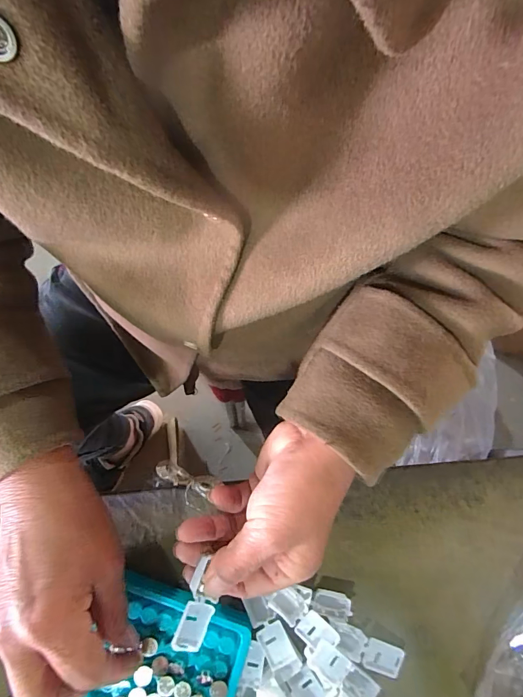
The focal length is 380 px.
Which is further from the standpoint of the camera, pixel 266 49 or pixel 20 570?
pixel 20 570

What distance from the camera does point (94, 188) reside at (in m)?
0.189

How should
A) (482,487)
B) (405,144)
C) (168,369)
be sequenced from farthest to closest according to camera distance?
(168,369) → (482,487) → (405,144)

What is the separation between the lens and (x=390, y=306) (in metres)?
0.238

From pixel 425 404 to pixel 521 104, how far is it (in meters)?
0.143

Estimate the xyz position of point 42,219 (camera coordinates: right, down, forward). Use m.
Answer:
(-0.113, -0.066, 0.197)

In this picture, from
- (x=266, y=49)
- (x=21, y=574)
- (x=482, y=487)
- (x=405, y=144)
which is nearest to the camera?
(x=266, y=49)

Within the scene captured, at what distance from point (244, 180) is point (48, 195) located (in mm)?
95

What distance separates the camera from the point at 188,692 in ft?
0.772

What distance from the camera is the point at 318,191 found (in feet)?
0.642

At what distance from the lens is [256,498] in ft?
0.719

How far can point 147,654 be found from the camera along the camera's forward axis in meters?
0.240

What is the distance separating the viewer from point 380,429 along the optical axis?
21.4 centimetres

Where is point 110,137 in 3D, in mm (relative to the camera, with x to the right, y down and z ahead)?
(-52, -72, 133)

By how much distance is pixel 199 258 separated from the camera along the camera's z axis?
23.6 cm

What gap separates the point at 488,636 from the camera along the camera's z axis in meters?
0.261

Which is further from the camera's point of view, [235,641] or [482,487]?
[482,487]

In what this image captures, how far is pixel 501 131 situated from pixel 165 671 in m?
0.342

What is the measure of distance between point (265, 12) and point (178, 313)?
0.526ft

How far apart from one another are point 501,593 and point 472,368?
0.172 meters

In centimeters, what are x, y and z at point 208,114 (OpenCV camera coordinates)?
(-2.1, -9.3, 15.6)

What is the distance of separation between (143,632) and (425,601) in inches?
8.02

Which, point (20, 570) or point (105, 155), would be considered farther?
point (20, 570)
